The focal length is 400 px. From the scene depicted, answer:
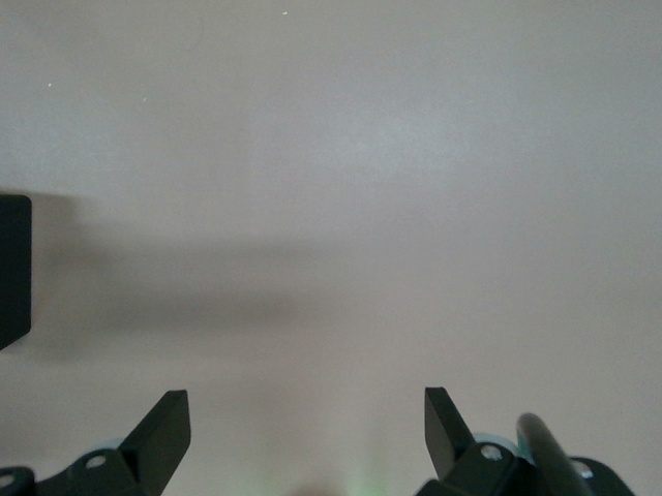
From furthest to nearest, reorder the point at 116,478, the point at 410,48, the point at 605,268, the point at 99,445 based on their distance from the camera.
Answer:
the point at 99,445 → the point at 605,268 → the point at 410,48 → the point at 116,478

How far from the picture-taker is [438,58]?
57.9cm

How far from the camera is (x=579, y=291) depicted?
635 mm

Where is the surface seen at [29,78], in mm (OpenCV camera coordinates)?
(-446, -252, 581)

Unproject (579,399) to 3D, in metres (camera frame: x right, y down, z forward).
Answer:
(0.412, 0.251, 0.664)

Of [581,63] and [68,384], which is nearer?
[581,63]

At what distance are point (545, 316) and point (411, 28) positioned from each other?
0.490 metres

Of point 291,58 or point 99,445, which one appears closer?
point 291,58

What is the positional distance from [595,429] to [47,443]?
931mm

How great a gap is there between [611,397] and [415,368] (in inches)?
13.25

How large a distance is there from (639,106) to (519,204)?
0.223 meters

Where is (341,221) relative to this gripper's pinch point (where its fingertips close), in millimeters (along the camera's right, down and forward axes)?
(23, -103, 452)

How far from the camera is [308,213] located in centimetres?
61.4

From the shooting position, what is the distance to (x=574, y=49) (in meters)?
0.578

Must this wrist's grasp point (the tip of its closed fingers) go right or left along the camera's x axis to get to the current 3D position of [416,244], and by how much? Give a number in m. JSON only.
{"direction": "right", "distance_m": 0.139}

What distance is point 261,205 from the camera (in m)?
0.612

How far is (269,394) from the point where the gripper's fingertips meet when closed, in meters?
0.537

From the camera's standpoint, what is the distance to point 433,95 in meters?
0.588

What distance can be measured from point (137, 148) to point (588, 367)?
798 millimetres

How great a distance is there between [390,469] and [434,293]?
319 mm

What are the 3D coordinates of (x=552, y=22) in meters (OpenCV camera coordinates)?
(0.316, -0.329, 0.572)

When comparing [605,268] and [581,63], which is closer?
[581,63]

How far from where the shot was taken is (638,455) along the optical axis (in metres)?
0.680

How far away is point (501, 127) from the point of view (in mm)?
595

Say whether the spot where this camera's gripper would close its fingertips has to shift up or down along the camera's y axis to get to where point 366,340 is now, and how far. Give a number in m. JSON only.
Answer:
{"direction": "down", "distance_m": 0.087}

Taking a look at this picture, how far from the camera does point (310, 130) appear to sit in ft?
1.952

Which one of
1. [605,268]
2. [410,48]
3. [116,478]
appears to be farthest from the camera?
[605,268]
